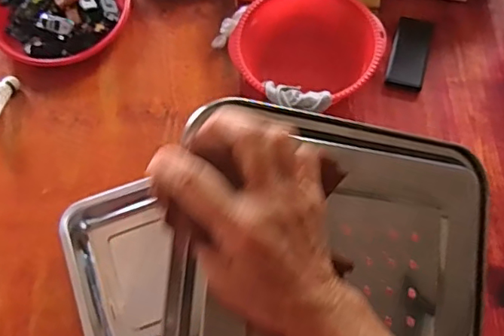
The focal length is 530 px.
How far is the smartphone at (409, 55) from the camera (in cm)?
95.0
